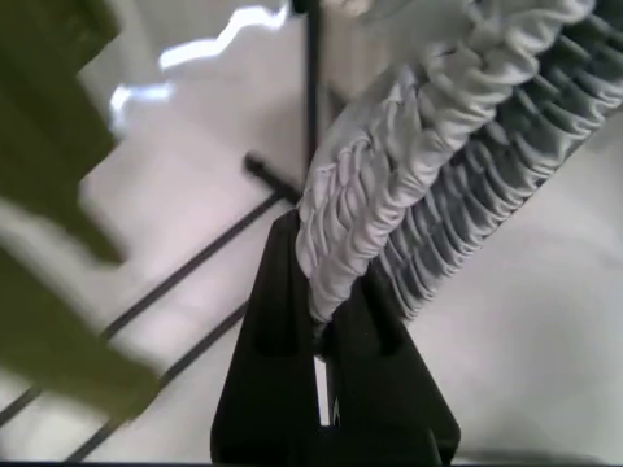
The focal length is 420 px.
[request] How far apart are pixel (255, 178) and pixel (556, 431) in real space, point to point? Tell me briefly.
[reply] Straight-line distance, pixel (255, 178) to pixel (556, 431): 0.709 meters.
[request] I need to know which of pixel (255, 178) and pixel (467, 424) is farther from the camera. Tell me briefly.
[reply] Of pixel (255, 178) and pixel (467, 424), the one sitting further away is pixel (255, 178).
[request] Looking at this photo, what's the depth of pixel (448, 352)? Tell me briefly.
[reply] From the lens, pixel (448, 352) is about 0.741 meters away.
[request] Please report the distance between the lens and pixel (162, 436). Tell me briefly.
[reply] The range from the camera to pixel (162, 436) is 0.651 meters.
[request] Is the separation between pixel (523, 302) and the camera under 2 meters? True or false?
[reply] True.
[request] Distance from pixel (467, 424) to pixel (523, 302)? Tell me briefly.
[reply] The 3D distance between pixel (523, 302) and pixel (467, 424) comes to 0.250 meters.
